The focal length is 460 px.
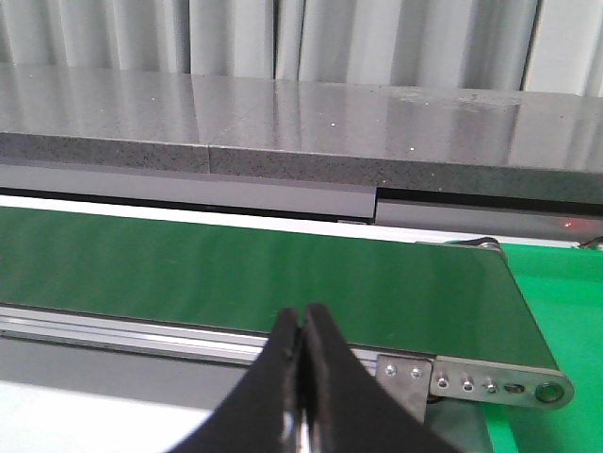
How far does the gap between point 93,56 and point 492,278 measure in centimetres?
123.5

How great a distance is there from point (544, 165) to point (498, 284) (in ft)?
0.876

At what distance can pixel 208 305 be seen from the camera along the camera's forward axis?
329 mm

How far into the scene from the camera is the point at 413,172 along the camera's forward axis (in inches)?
22.69

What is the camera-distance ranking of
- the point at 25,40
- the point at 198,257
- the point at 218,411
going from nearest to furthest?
the point at 218,411, the point at 198,257, the point at 25,40

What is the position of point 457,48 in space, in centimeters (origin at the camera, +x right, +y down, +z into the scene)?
(37.8, -39.6, 111.2)

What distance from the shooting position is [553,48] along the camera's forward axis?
107.2 cm

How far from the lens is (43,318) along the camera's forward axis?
0.321 metres

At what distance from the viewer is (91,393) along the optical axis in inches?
13.52

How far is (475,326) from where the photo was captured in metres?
0.318

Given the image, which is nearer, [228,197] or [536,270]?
[536,270]

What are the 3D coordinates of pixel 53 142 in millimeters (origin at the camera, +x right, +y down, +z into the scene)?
(-329, -97, 628)

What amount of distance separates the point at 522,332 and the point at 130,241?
0.321 metres

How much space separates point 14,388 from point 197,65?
1.023m

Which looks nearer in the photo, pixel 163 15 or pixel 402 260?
pixel 402 260

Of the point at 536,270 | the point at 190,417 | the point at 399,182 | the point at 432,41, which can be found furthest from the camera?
the point at 432,41

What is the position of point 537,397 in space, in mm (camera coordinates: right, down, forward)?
(144, 109, 281)

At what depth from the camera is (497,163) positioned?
0.568 metres

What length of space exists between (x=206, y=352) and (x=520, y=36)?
1085 millimetres

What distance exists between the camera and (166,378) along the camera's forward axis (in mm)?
359

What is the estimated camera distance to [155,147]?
0.612 meters

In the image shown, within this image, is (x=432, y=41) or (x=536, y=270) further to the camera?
(x=432, y=41)

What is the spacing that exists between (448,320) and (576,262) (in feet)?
0.850
